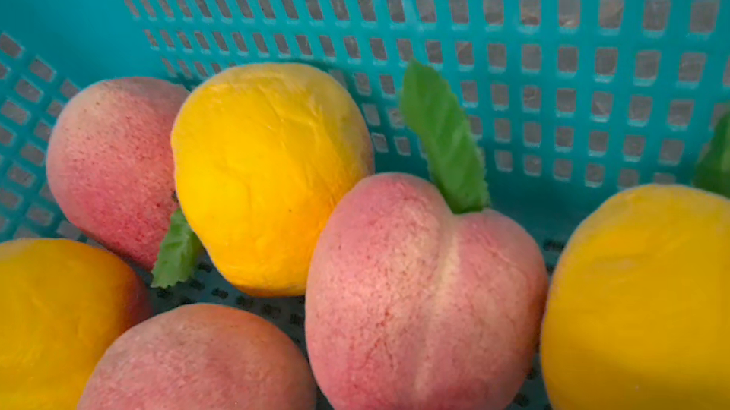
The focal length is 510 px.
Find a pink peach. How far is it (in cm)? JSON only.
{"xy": [426, 284], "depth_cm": 12.6}
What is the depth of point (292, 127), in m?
0.158
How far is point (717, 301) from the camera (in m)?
0.100
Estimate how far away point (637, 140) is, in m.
0.153
